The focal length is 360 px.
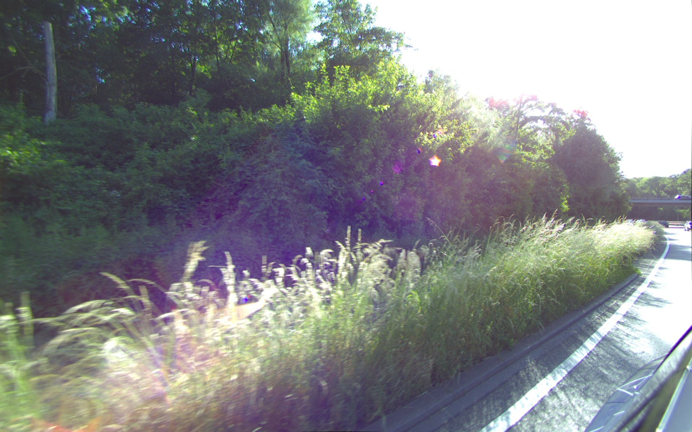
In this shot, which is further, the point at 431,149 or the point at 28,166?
the point at 431,149

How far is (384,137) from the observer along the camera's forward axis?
10213mm

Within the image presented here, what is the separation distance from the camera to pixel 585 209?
31747mm

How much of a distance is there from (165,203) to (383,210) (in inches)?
198

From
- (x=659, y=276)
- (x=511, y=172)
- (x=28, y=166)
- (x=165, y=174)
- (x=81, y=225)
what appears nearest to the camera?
(x=81, y=225)

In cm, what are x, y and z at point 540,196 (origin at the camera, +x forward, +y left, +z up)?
(1918, -1066, 80)

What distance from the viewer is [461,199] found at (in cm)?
1226

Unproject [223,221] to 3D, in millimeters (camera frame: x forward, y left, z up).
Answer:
(7798, 2575, -193)

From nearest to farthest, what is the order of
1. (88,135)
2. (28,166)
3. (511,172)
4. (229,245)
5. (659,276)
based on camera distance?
(229,245)
(28,166)
(659,276)
(88,135)
(511,172)

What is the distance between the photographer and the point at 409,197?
10.4 metres

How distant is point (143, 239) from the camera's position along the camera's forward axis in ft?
20.5

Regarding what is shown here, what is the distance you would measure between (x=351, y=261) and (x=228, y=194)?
9.81 feet

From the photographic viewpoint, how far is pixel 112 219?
22.3 ft

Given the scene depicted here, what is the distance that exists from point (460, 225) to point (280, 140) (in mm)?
6516

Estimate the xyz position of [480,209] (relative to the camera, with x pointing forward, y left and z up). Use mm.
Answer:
(13193, -5147, 81)

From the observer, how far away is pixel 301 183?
7.61 meters

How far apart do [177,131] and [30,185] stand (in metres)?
5.46

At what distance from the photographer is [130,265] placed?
17.3 ft

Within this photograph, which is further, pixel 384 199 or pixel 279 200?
pixel 384 199

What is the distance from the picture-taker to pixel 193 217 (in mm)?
7444

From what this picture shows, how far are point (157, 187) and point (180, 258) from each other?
3389 millimetres

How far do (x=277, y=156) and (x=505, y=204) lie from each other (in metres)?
10.3

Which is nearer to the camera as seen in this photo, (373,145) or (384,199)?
(373,145)
